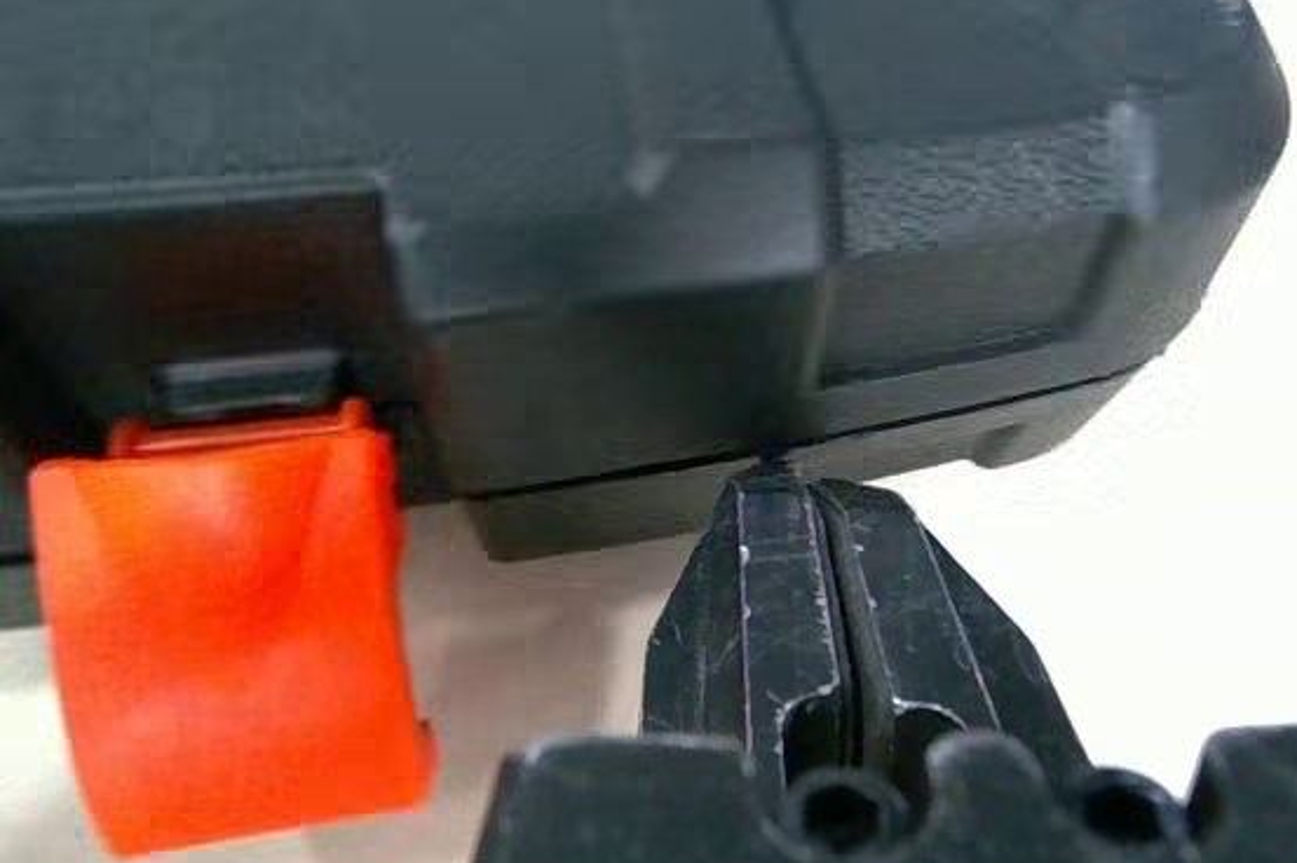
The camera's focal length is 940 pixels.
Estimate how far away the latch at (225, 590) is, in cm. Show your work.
Physical size ≈ 3.6 cm
Edges: (201, 430), (262, 836)
Apparent size = sqrt((262 - 201)^2 + (836 - 430)^2) = 411 px
Distance from the camera = focal length * physical size / apparent size = 940 * 3.6 / 411 = 8.2 cm
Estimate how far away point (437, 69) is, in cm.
7.4
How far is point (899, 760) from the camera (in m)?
0.063
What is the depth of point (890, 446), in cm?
11.2
